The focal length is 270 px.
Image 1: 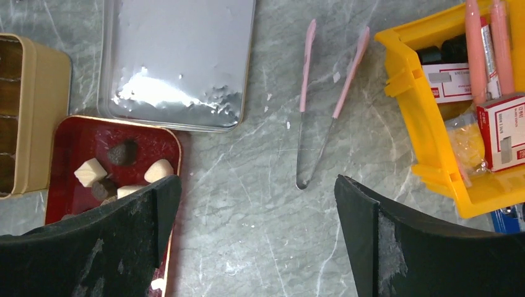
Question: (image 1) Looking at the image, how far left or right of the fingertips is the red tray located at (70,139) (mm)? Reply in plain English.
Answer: Lining my fingers up with the red tray located at (70,139) takes a sideways move of 246 millimeters left.

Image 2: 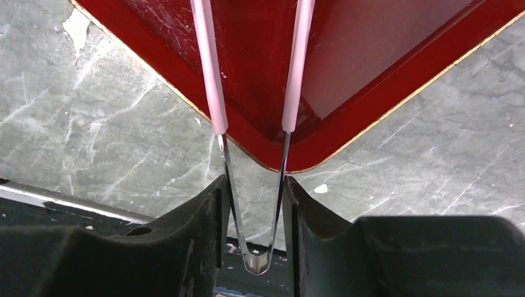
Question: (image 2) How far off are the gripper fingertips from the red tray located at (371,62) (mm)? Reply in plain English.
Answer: The gap from the gripper tips to the red tray located at (371,62) is around 95 millimeters.

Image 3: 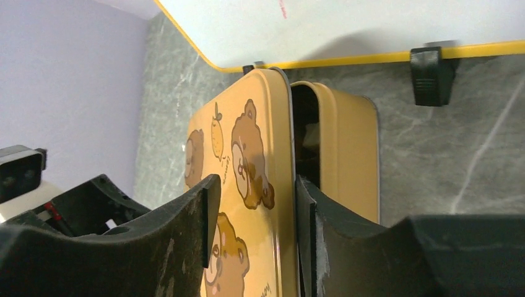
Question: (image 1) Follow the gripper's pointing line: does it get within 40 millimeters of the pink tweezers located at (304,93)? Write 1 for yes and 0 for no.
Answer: 0

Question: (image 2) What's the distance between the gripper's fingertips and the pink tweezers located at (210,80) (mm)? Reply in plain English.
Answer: The distance from the fingertips to the pink tweezers located at (210,80) is 61 millimeters.

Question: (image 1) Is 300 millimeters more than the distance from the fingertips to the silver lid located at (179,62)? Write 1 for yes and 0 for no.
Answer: 1

